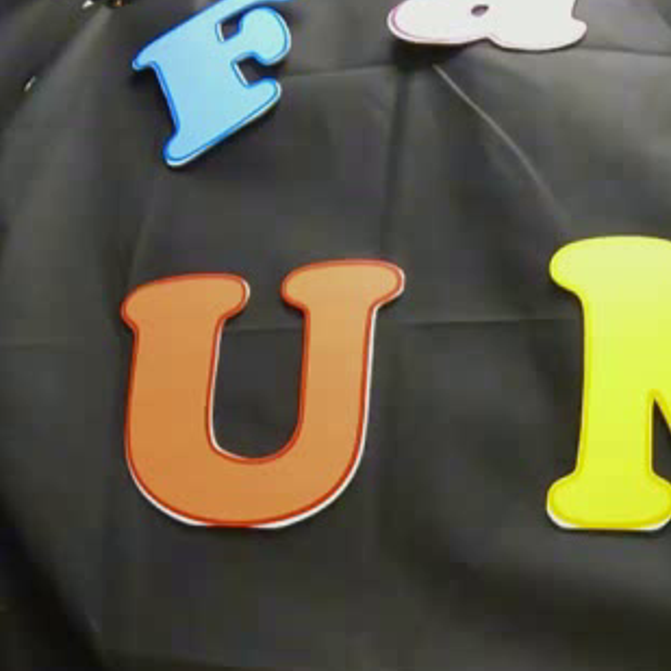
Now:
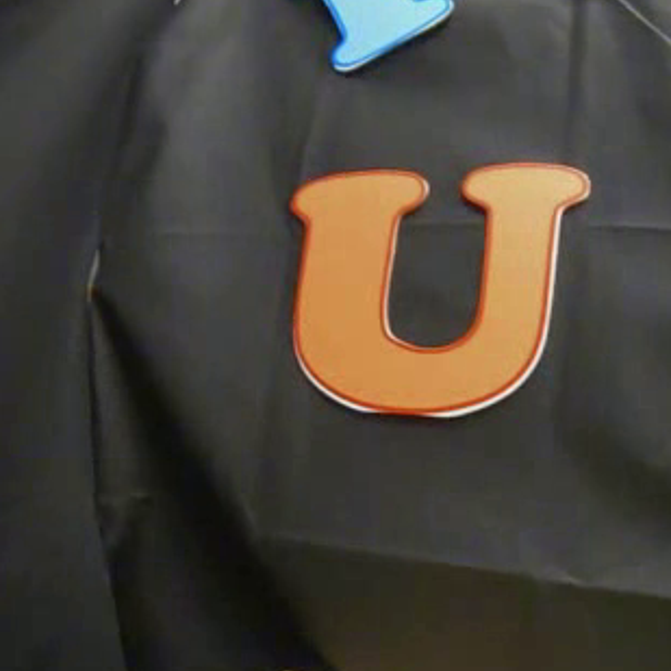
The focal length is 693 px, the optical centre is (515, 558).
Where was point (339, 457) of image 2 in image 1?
[175, 571]
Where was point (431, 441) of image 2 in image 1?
[260, 552]
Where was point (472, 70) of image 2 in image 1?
[295, 161]
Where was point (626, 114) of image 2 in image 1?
[443, 199]
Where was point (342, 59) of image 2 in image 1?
[173, 154]
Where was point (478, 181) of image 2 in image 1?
[297, 282]
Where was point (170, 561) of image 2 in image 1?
out of view
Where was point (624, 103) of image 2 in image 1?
[441, 188]
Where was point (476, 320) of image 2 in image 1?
[297, 428]
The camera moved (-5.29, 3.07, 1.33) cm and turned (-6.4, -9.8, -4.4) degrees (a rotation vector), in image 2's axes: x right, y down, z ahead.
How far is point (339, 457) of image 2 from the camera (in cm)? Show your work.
In image 1: (175, 571)
Lens distortion: too large to triangulate
Depth by eye ≈ 71.0 cm
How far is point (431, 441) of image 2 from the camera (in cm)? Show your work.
In image 1: (260, 552)
Lens distortion: too large to triangulate
Depth by eye ≈ 68.1 cm
